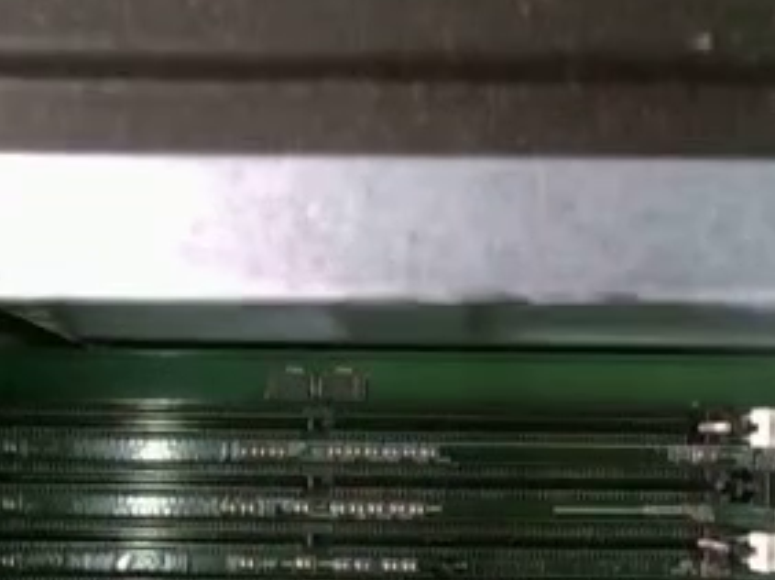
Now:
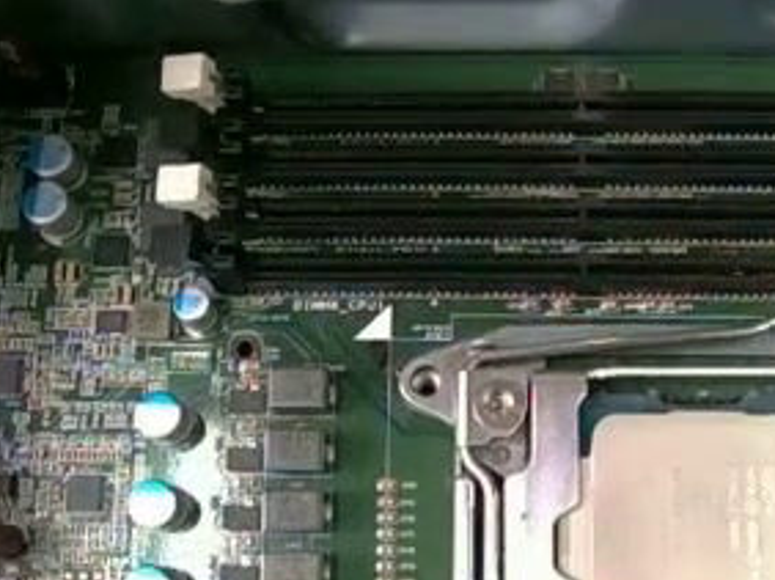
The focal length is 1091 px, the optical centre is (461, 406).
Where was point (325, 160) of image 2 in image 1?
[54, 474]
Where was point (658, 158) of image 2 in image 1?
[386, 478]
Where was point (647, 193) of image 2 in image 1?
[378, 506]
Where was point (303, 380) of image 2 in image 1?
out of view
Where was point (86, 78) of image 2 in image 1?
out of view
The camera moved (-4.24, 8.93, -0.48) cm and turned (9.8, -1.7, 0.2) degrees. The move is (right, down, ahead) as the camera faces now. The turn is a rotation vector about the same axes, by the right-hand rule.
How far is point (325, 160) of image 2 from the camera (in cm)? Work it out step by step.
Match in image 1: (54, 474)
Lens distortion: small
With the camera's turn undone = (54, 474) rotated by (-9.8, 1.7, -0.2) degrees = (81, 665)
Parallax in y = 665 - 160 = 505 px
Pixels from centre = 665 - 406 = 259 px
Depth = (focal length * move down - pixels from centre * move ahead) / parallax = (1091 * 8.93 - 259 * (-0.48)) / 505 = (9742.63 - (-124.32)) / 505 = 9866.95 / 505 = 19.5 cm
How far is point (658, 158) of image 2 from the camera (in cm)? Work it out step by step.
Match in image 1: (386, 478)
Lens distortion: small
With the camera's turn undone = (386, 478) rotated by (-9.8, 1.7, -0.2) degrees = (418, 669)
Parallax in y = 669 - 158 = 511 px
Pixels from centre = 669 - 406 = 263 px
Depth = (focal length * move down - pixels from centre * move ahead) / parallax = (1091 * 8.93 - 263 * (-0.48)) / 511 = (9742.63 - (-126.24)) / 511 = 9868.87 / 511 = 19.3 cm
